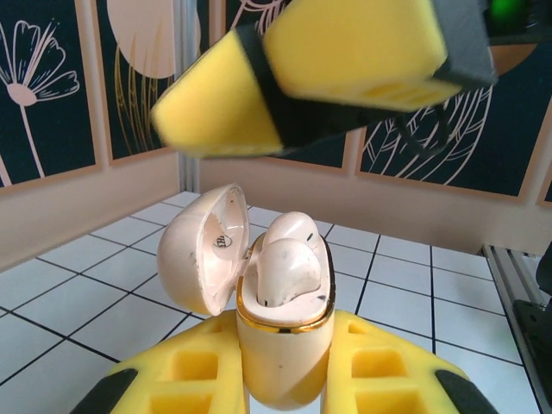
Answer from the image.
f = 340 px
(1) Is it the lid at pixel (203, 250) or the point at (358, 140) that's closer to the camera?
Solution: Pretty sure it's the lid at pixel (203, 250).
(2) How far does the camera sit from the charging case at pixel (285, 354)?
Solution: Depth: 7 cm.
(3) How far from the camera would you say the white tiled counter at pixel (78, 285) is?
Solution: The white tiled counter at pixel (78, 285) sits about 49 cm away.
(4) I want to know how far the point at (179, 326) is from the camera.
Solution: Somewhere near 43 cm.
(5) Looking at this photo, is the point at (352, 205) farther from the camera than the point at (272, 33)?
Solution: yes
(6) Give the depth of the point at (68, 355) relative to the camera.
Solution: Roughly 37 cm from the viewpoint.
(7) the point at (128, 345) further from lens than the point at (248, 341)
Solution: yes
(8) I need the actual distance from the lid at pixel (203, 250) to the charging case at pixel (285, 354), not the on-screen one.
Solution: approx 3 cm
